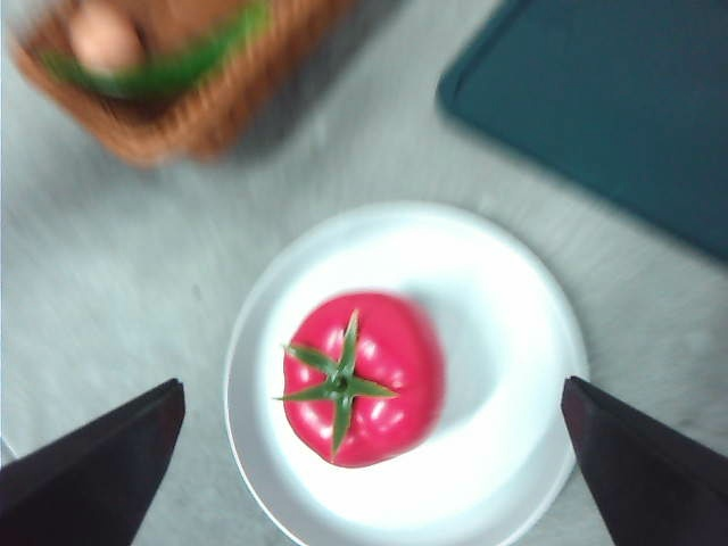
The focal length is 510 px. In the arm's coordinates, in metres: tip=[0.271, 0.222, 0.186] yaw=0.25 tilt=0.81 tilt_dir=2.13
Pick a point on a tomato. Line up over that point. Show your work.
Tomato: at (362, 379)
Where the gripper would land: (464, 441)
Error right in the picture ≈ -0.032 m
Error up in the picture ≈ 0.021 m
Picture right, in the arm's axes = (cos(yaw), sin(yaw)) = (cos(0.25), sin(0.25)) = (0.969, 0.247)
Picture up, in the arm's axes = (-sin(yaw), cos(yaw)) = (-0.247, 0.969)
Move = error right · picture right + error up · picture up = -0.032 · (0.969, 0.247) + 0.021 · (-0.247, 0.969) = (-0.036, 0.012) m
New position = tip + move = (0.271, 0.222) + (-0.036, 0.012) = (0.235, 0.234) m
Length of the move = √((-0.036)² + 0.012²) = 0.038 m
Lined up before moving (within 0.02 m)? 0.038 ≥ 0.02, so no
